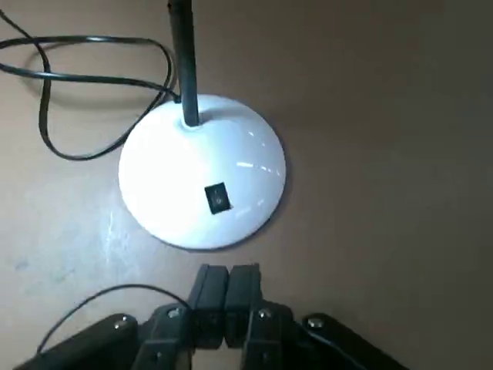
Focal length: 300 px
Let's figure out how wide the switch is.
1.6 cm.
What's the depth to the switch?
24.1 cm.
